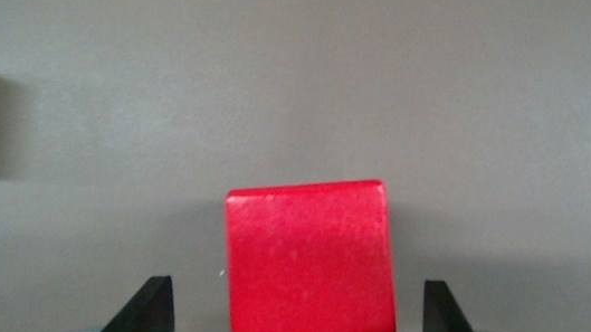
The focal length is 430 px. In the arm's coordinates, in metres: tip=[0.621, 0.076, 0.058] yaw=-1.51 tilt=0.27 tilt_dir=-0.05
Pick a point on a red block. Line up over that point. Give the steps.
Red block: at (310, 266)
Where the gripper would land: (302, 291)
Gap right in the image ≈ 0.003 m
Gap up in the image ≈ 0.014 m
Image right, in the arm's axes = (cos(yaw), sin(yaw)) = (cos(-1.51), sin(-1.51)) = (0.061, -0.998)
Image up, in the arm's axes = (-sin(yaw), cos(yaw)) = (0.998, 0.061)
Move = gap right × image right + gap up × image up = 0.003 × (0.061, -0.998) + 0.014 × (0.998, 0.061) = (0.014, -0.002) m
Target = tip + move = (0.621, 0.076) + (0.014, -0.002) = (0.635, 0.074) m
Distance to move = √(0.014² + (-0.002)²) = 0.014 m
Lined up before the move (within 0.02 m)? 0.014 < 0.02, so yes
